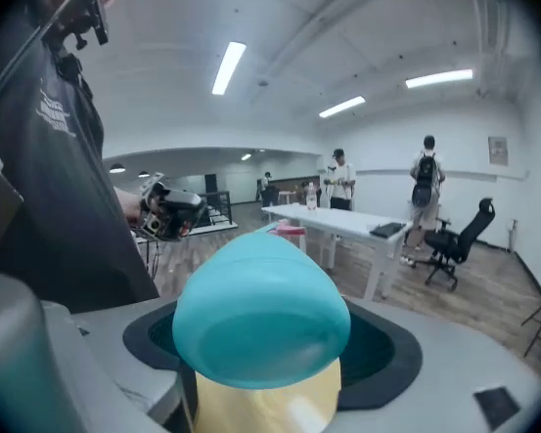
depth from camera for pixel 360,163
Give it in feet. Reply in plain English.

The range from the camera to pixel 360,163 is 14.2 ft.

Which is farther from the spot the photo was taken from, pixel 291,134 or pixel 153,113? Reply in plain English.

Of pixel 291,134 and pixel 153,113, the one with the larger depth is pixel 291,134.

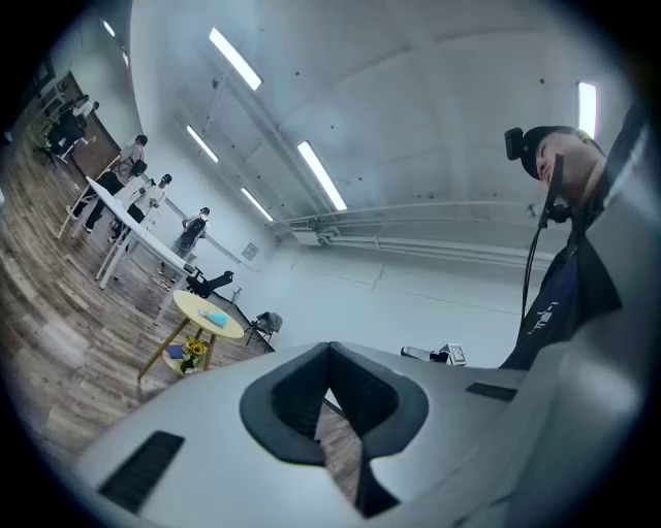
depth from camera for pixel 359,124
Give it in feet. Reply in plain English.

The range from the camera to pixel 359,124 is 7.0 ft.

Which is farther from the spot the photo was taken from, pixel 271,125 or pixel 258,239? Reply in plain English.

Of pixel 271,125 and pixel 258,239, the one with the larger depth is pixel 258,239.

